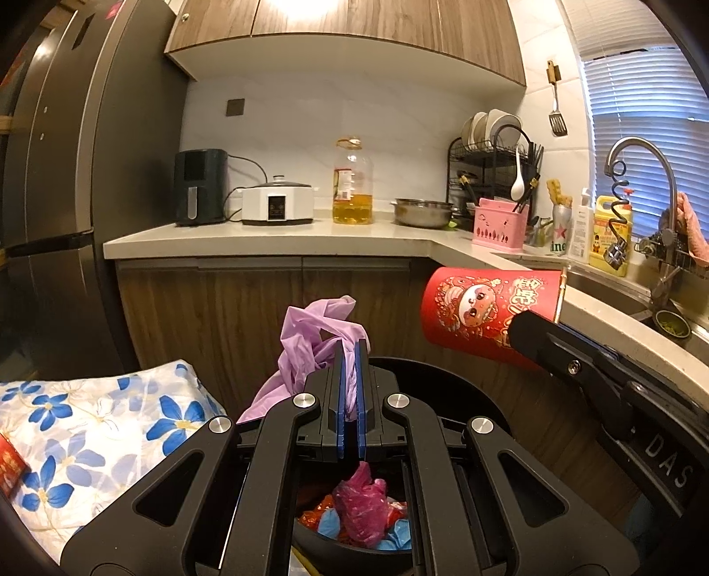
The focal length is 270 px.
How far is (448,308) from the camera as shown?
144mm

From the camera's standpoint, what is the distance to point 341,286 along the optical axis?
72.2cm

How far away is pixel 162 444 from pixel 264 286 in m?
0.509

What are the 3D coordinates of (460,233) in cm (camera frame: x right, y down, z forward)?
(42.1, -19.0, 97.8)

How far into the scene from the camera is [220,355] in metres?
0.730

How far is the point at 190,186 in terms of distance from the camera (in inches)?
32.33

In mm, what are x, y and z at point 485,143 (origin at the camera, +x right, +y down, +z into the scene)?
(529, -551, 875)

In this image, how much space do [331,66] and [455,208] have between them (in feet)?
2.805

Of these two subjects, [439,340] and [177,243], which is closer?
[439,340]

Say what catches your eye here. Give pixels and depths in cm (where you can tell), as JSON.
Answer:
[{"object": "L-shaped counter", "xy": [275, 236], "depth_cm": 64.0}, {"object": "floral cloth", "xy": [102, 425]}, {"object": "purple plastic bag", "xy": [314, 336], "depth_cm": 12.9}, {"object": "black bin", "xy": [448, 380], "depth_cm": 27.2}]

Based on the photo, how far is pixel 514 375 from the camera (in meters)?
0.385

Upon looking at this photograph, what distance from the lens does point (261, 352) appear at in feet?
2.442

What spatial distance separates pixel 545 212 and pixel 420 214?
1.752 ft

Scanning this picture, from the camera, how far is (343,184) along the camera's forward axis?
3.147 feet

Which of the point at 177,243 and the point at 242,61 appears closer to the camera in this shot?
the point at 177,243

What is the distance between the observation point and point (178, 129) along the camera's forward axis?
917mm

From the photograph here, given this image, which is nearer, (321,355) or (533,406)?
(321,355)

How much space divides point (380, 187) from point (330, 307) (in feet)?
3.749
